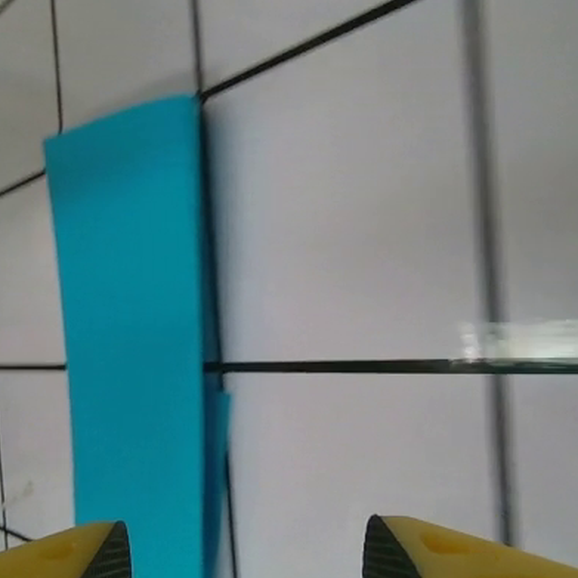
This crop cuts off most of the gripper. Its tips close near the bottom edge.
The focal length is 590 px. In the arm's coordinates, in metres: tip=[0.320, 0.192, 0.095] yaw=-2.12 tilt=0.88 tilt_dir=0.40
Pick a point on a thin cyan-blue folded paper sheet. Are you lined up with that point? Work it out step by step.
Thin cyan-blue folded paper sheet: at (132, 358)
Where the gripper would land, going straight down: (470, 461)
Gap right in the image ≈ -0.136 m
Gap up in the image ≈ 0.026 m
Image right, in the arm's axes = (cos(yaw), sin(yaw)) = (cos(-2.12), sin(-2.12)) = (-0.522, -0.853)
Image up, in the arm's axes = (-sin(yaw), cos(yaw)) = (0.853, -0.522)
Move = gap right × image right + gap up × image up = -0.136 × (-0.522, -0.853) + 0.026 × (0.853, -0.522) = (0.093, 0.102) m
Target = tip + move = (0.320, 0.192) + (0.093, 0.102) = (0.413, 0.294) m
Length of the move = √(0.093² + 0.102²) = 0.138 m
Lined up (within 0.02 m)? 0.138 ≥ 0.02, so no
